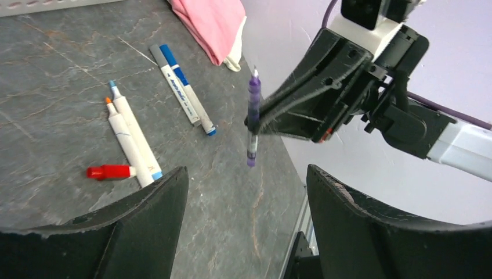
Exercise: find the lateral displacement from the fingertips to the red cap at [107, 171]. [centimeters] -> Probably 12.0 cm left.
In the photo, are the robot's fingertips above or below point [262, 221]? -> The robot's fingertips appear above point [262, 221] in the photo.
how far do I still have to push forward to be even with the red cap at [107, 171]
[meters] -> The red cap at [107, 171]: 0.035 m.
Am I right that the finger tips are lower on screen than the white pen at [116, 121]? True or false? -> True.
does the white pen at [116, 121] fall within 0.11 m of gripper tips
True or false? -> False.
